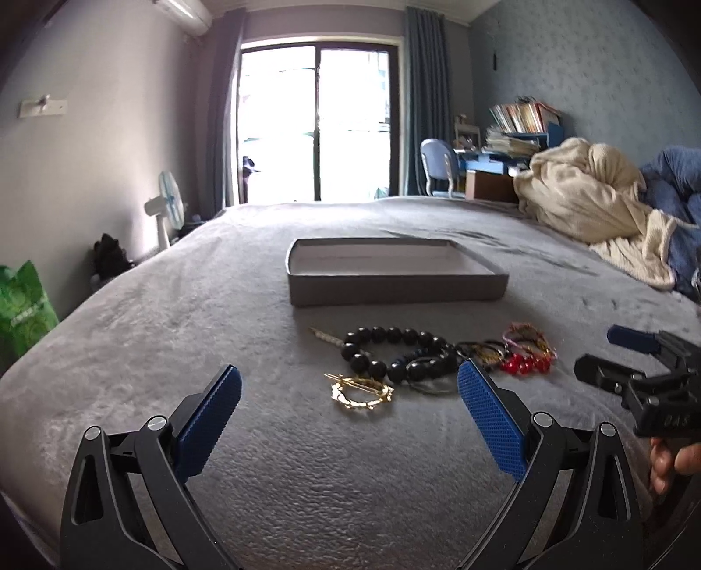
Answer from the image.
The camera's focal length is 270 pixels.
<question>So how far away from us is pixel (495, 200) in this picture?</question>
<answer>124.5 cm.</answer>
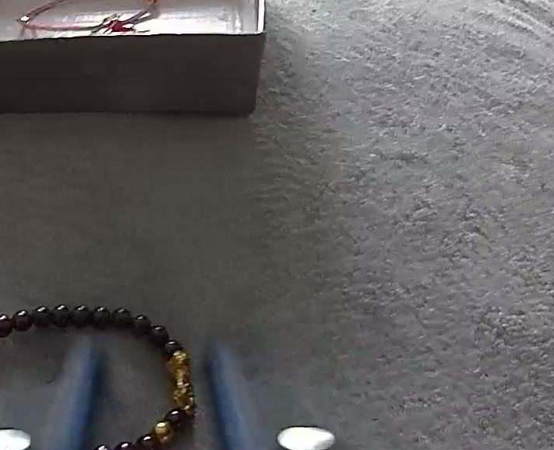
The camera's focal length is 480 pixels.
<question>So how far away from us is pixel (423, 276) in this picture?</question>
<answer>14.1 cm.</answer>
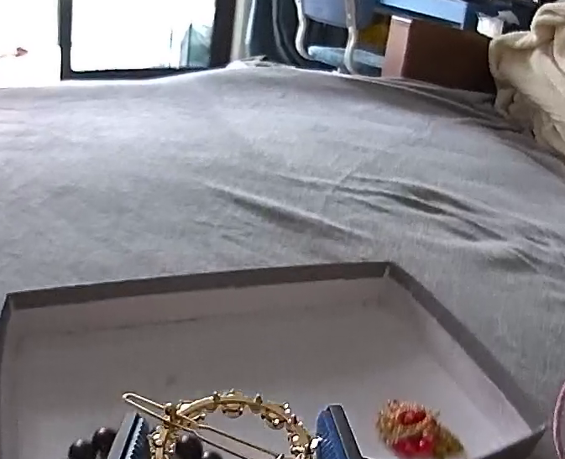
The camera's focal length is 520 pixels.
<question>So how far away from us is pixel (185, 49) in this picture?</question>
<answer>255.1 cm.</answer>
